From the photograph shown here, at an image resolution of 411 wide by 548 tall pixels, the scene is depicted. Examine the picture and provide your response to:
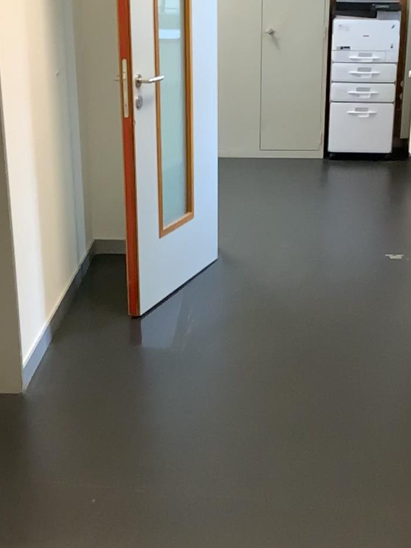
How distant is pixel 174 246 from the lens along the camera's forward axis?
14.5 feet

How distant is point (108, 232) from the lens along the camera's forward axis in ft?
15.0

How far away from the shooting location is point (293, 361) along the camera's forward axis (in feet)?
11.8

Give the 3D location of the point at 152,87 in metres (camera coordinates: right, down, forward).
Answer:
(-0.22, -0.79, 4.00)

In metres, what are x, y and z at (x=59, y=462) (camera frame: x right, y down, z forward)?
(-0.45, 0.58, 2.92)

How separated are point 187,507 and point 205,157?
2.35m

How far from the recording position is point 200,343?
12.4ft

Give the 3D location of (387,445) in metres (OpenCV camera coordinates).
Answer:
(0.58, 0.55, 2.98)

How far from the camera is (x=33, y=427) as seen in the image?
314cm

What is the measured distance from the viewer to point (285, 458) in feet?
9.59

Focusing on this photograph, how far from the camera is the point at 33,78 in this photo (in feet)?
12.1

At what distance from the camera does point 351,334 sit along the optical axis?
3.84 m

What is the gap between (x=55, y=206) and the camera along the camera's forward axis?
423 cm
